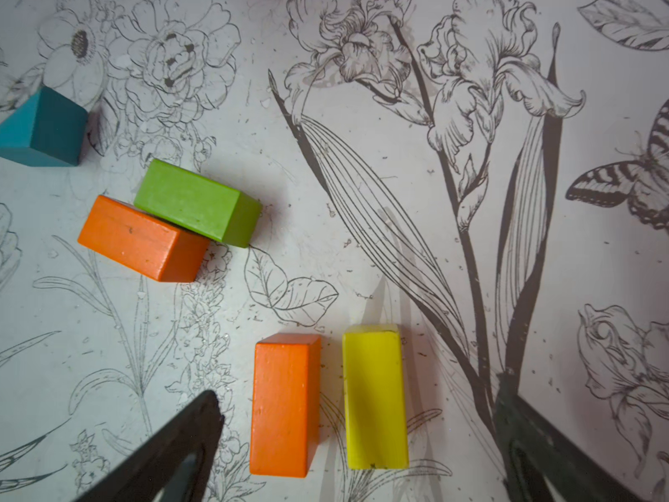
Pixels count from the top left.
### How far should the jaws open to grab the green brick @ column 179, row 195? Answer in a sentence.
The real width of the green brick @ column 179, row 195 is roughly 2.9 cm.

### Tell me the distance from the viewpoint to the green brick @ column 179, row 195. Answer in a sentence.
The z-distance from the camera to the green brick @ column 179, row 195 is 16.3 cm.

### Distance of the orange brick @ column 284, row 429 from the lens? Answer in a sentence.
The range from the camera to the orange brick @ column 284, row 429 is 14.2 cm.

